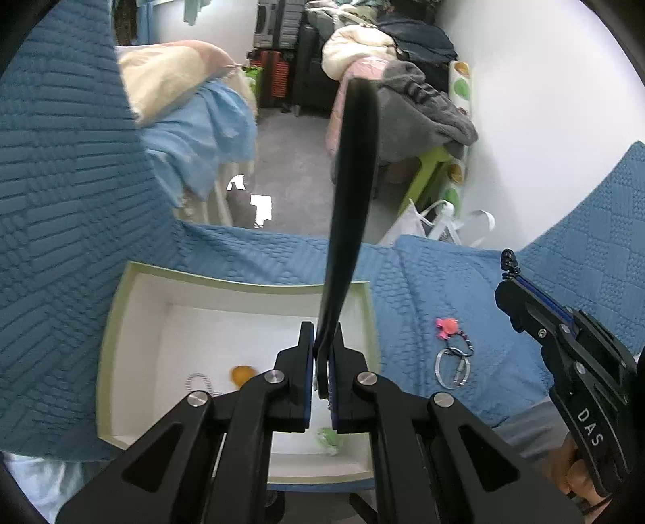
Could you work out the distance between the surface at [482, 348] and the surface at [188, 277]?
A. 152.6 cm
B. 43.6 cm
C. 81.6 cm

B

Could you estimate how far the surface at [304, 394] is from the camera?
A. 4.8 cm
B. 17.8 cm
C. 11.5 cm
D. 7.4 cm

D

Tell me if the surface at [419, 316] is nearer to the camera than 50 cm.
A. No
B. Yes

B

Between the surface at [500, 267] and the surface at [343, 455], which is at greater depth?
A. the surface at [500, 267]
B. the surface at [343, 455]

A

